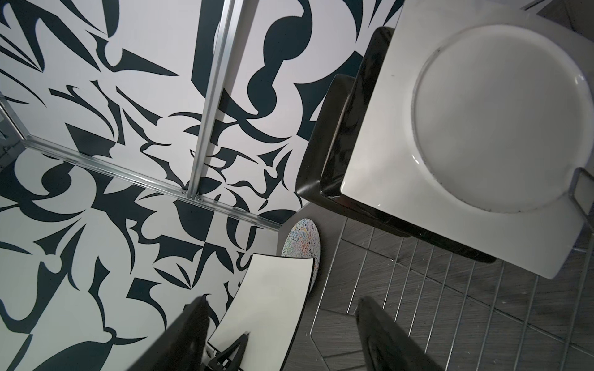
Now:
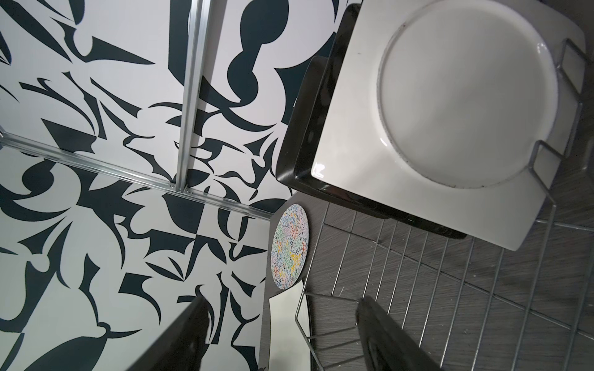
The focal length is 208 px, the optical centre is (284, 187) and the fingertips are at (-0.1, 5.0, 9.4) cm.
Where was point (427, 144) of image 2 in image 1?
[461, 166]
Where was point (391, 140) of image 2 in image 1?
[425, 161]
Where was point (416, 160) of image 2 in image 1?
[450, 183]
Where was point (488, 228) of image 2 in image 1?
[522, 253]
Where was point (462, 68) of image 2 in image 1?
[497, 93]
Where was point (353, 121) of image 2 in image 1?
[385, 140]
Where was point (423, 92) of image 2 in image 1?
[457, 115]
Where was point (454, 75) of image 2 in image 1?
[489, 99]
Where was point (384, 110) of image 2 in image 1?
[418, 131]
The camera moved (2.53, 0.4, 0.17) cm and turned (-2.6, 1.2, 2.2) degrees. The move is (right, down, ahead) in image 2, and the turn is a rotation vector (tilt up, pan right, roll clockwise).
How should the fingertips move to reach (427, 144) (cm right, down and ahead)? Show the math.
In image 1: (461, 166)
Lens distortion: small
Corrected for the turn = (461, 166) rotated by (2.6, -1.2, -2.2) degrees = (454, 150)
Parallax in x = 454 − 427 = 27 px
Pixels from centre = 454 − 284 = 170 px
Depth = (focal length × move right − pixels from centre × move ahead) / parallax = (208 × 2.53 − 170 × 0.17) / 27 = (526.24 − 28.9) / 27 = 497.34 / 27 = 18.4 cm
Right of the camera ≈ 12.8 cm
Down from the camera ≈ -3.6 cm
Offset = (right, down, depth) − fingertips = (12.8, -3.6, 18.4) − (-0.1, 5.0, 9.4) = (12.9, -8.6, 9.0) cm
Between the fingers? no
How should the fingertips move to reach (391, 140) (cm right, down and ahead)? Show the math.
In image 1: (425, 161)
Lens distortion: small
Corrected for the turn = (425, 161) rotated by (2.6, -1.2, -2.2) degrees = (418, 146)
Parallax in x = 418 − 391 = 27 px
Pixels from centre = 418 − 284 = 134 px
Depth = (focal length × move right − pixels from centre × move ahead) / parallax = (208 × 2.53 − 134 × 0.17) / 27 = (526.24 − 22.78) / 27 = 503.46 / 27 = 18.6 cm
Right of the camera ≈ 9.7 cm
Down from the camera ≈ -4.0 cm
Offset = (right, down, depth) − fingertips = (9.7, -4.0, 18.6) − (-0.1, 5.0, 9.4) = (9.8, -9.0, 9.2) cm
Between the fingers? no
